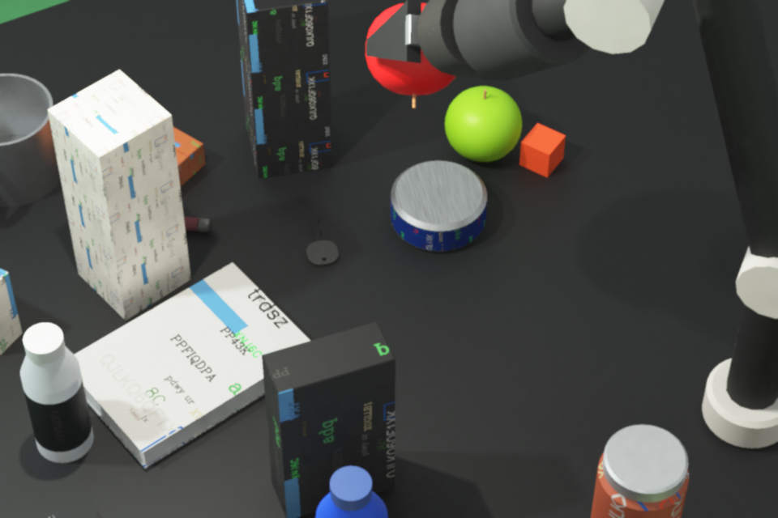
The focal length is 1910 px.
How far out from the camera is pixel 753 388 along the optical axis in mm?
1503

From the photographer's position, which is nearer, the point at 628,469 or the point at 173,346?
the point at 628,469

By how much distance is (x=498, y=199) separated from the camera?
67.74 inches

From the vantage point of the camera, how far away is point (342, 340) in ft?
4.598

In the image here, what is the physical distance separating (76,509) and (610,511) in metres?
0.422

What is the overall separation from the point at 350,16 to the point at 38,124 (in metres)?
0.333

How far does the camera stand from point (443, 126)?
1781mm

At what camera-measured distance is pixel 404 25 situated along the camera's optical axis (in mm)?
1326

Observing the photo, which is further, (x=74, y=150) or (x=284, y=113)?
(x=284, y=113)

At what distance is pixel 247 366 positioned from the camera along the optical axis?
61.72 inches

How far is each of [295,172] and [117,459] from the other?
0.345 m

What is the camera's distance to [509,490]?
151.4 cm

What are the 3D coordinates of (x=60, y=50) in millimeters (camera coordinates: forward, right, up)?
(1849, -319, 202)

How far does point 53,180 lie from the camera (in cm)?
172.3

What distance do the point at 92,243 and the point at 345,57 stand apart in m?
0.373

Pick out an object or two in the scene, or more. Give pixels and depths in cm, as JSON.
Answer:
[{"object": "book", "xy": [185, 363], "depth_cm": 156.9}, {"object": "jar", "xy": [641, 475], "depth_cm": 137.3}]

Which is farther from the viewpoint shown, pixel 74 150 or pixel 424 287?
pixel 424 287

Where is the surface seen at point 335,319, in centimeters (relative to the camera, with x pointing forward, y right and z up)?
(162.9, -4.6, -5.2)
